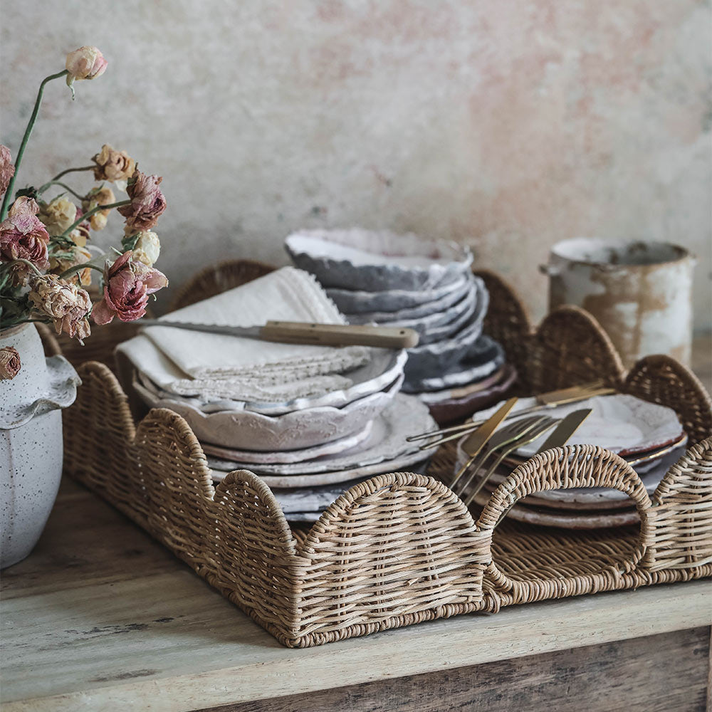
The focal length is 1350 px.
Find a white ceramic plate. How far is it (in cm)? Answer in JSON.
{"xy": [277, 425], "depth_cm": 100.2}
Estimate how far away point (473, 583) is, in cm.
94.6
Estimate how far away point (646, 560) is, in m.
0.987
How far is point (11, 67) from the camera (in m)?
1.218
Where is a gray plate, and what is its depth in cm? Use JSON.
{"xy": [377, 258], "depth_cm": 129.8}
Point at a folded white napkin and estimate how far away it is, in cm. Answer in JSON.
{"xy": [247, 354], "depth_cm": 109.4}
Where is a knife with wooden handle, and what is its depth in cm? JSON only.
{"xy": [306, 334], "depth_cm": 109.9}
